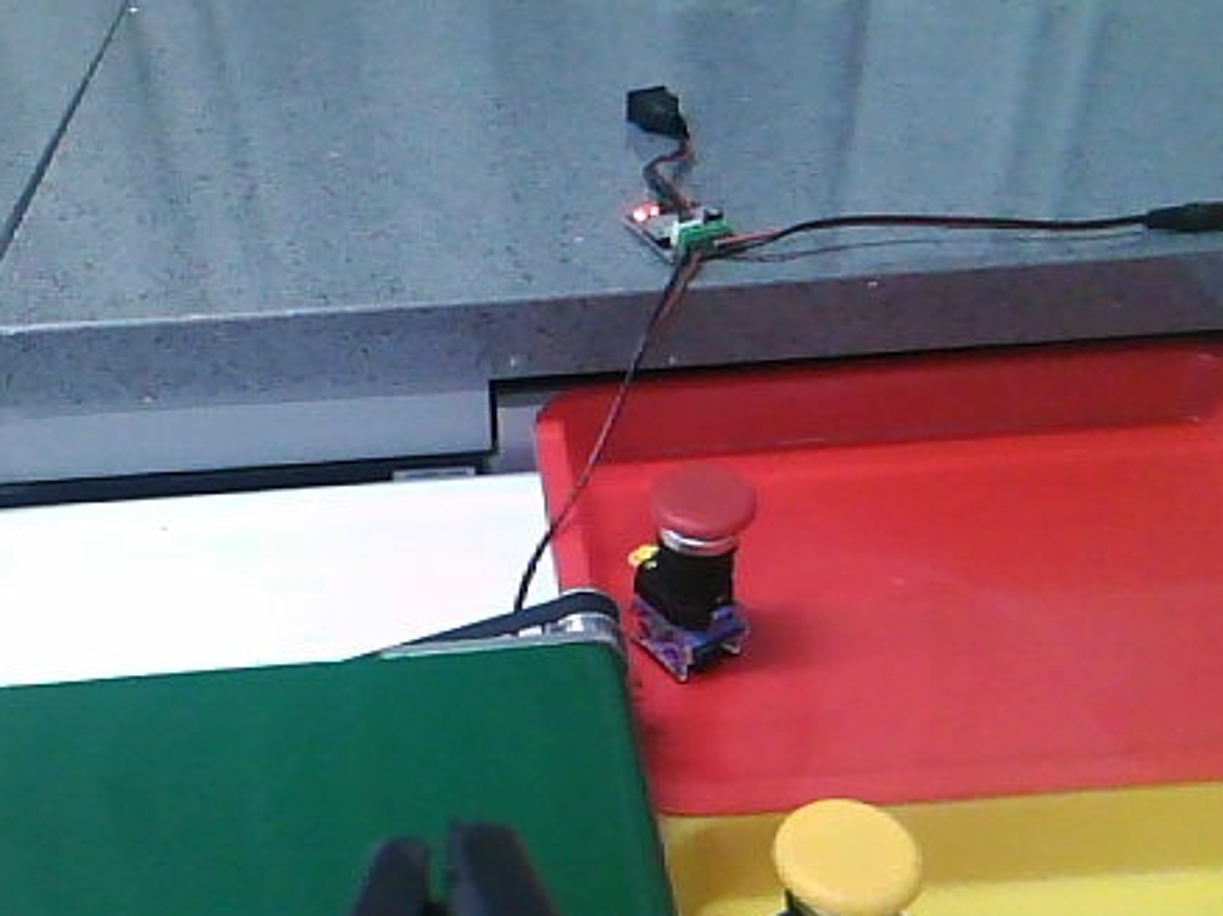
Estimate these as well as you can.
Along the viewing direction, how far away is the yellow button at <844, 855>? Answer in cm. 36 cm.
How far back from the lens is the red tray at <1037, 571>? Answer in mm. 553 mm.
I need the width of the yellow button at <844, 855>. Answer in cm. 4 cm.
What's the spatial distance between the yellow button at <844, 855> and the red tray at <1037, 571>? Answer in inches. 10 in.
